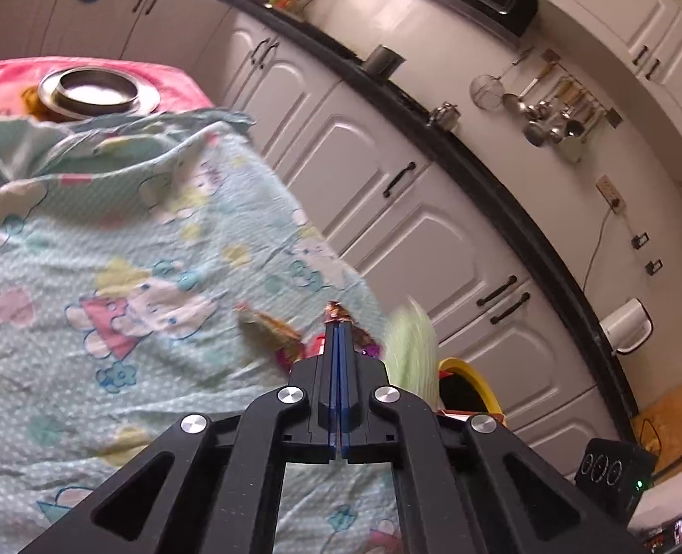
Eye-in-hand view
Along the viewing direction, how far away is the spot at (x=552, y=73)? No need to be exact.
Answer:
86 centimeters
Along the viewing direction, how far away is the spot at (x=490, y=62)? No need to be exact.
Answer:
99 centimeters
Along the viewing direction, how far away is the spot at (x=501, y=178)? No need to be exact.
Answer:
114 centimeters
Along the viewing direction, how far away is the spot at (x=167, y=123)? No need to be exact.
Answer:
33 centimeters
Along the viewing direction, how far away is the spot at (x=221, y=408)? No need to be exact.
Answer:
19 centimeters
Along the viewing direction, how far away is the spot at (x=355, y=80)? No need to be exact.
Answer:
78 centimeters
